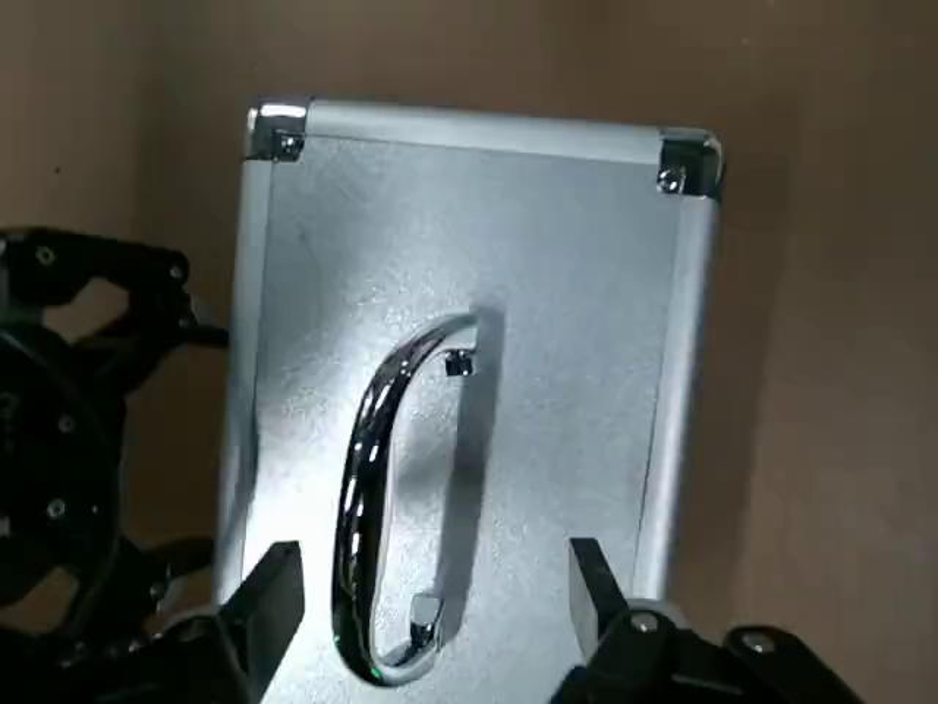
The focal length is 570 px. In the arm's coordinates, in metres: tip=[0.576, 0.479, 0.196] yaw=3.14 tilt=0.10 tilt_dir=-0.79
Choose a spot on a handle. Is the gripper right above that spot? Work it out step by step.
Handle: pixel (384, 484)
Spot straight below the gripper: (455, 507)
Offset right in the image: about -0.017 m
Offset up in the image: about 0.017 m
Image right, in the arm's axes = (cos(yaw), sin(yaw)) = (cos(3.14), sin(3.14)) = (-1.000, 0.002)
Image up, in the arm's axes = (-sin(yaw), cos(yaw)) = (-0.002, -1.000)
Move = offset right * image right + offset up * image up = -0.017 * (-1.000, 0.002) + 0.017 * (-0.002, -1.000) = (0.017, -0.017) m
Target = tip + move = (0.576, 0.479) + (0.017, -0.017) = (0.593, 0.462) m
Distance to move = sqrt(0.017^2 + (-0.017)^2) = 0.024 m
Lined up (within 0.02 m)? 0.024 >= 0.02, so no
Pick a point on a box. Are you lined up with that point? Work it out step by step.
Box: pixel (469, 294)
Spot straight below the gripper: (455, 507)
Offset right in the image: about 0.007 m
Offset up in the image: about 0.073 m
Image right, in the arm's axes = (cos(yaw), sin(yaw)) = (cos(3.14), sin(3.14)) = (-1.000, 0.002)
Image up, in the arm's axes = (-sin(yaw), cos(yaw)) = (-0.002, -1.000)
Move = offset right * image right + offset up * image up = 0.007 * (-1.000, 0.002) + 0.073 * (-0.002, -1.000) = (-0.007, -0.073) m
Target = tip + move = (0.576, 0.479) + (-0.007, -0.073) = (0.569, 0.406) m
Distance to move = sqrt((-0.007)^2 + (-0.073)^2) = 0.073 m
Lined up (within 0.02 m)? 0.073 >= 0.02, so no
